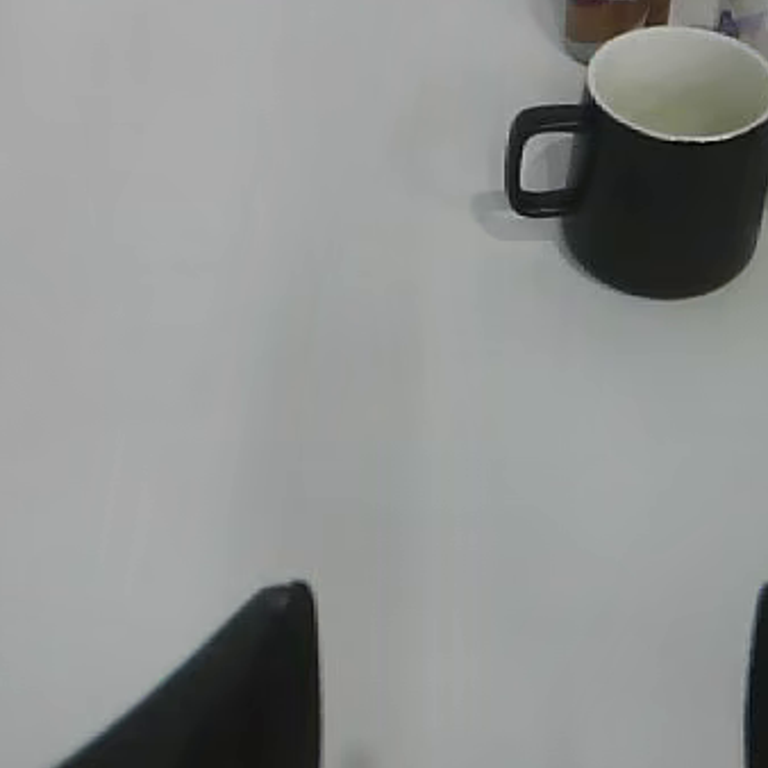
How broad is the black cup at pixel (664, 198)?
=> ~10.9cm
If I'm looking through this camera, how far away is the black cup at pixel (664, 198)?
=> ~45.0cm
